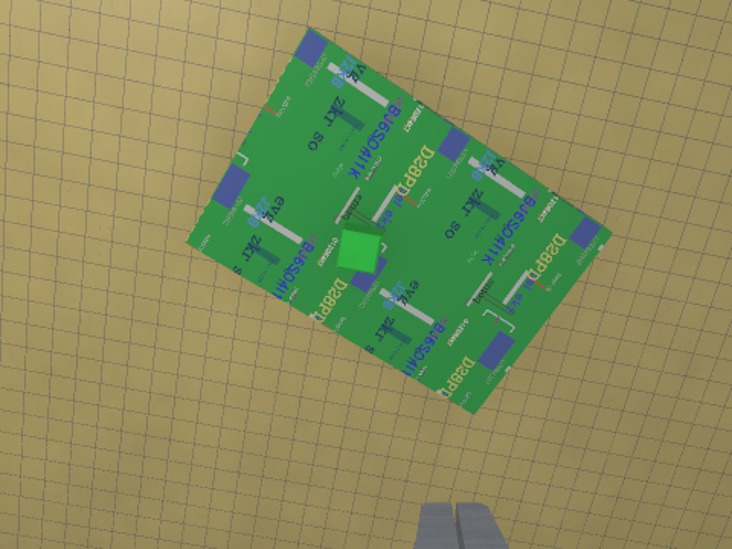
Between the spot at pixel 35,0 and the spot at pixel 54,496, the one that comes first in depth is the spot at pixel 35,0.
Straight-line distance, the spot at pixel 54,496 to the cube located at 359,247: 0.30 m.
The depth of the cube located at 359,247 is 0.37 m.
